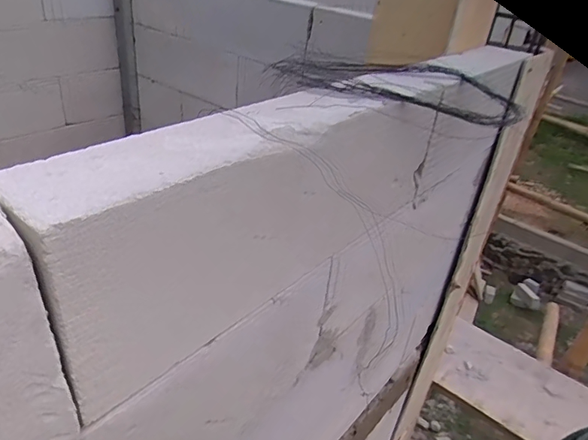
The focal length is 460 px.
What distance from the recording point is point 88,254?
1.024 feet

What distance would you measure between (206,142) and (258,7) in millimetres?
1011

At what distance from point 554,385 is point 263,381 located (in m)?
1.546

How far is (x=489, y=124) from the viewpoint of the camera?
0.626 m

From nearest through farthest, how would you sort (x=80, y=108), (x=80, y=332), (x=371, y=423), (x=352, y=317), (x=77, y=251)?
(x=77, y=251) → (x=80, y=332) → (x=352, y=317) → (x=371, y=423) → (x=80, y=108)

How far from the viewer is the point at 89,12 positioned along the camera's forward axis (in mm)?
1521

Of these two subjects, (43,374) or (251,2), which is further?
(251,2)

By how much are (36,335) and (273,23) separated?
1.154 m

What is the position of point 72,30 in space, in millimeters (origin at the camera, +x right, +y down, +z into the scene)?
(-740, -635, 1533)

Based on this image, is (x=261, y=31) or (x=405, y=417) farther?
(x=405, y=417)

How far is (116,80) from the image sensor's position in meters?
1.711

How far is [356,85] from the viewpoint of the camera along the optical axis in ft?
1.848

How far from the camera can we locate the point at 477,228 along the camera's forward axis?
1193 mm

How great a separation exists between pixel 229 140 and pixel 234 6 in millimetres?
1082

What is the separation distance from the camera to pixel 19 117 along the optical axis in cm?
156.2

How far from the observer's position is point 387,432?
161.2cm

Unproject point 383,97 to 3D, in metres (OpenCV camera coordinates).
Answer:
(0.107, -0.146, 0.550)

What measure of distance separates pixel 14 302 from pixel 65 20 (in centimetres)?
151.6

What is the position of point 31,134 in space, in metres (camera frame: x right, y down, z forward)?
(-0.921, -0.302, 1.607)

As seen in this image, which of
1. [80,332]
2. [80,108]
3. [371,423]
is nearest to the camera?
[80,332]

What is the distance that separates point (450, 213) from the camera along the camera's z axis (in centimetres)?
106.7

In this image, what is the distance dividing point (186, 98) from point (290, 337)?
118.7cm

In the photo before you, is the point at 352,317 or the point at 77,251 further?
the point at 352,317
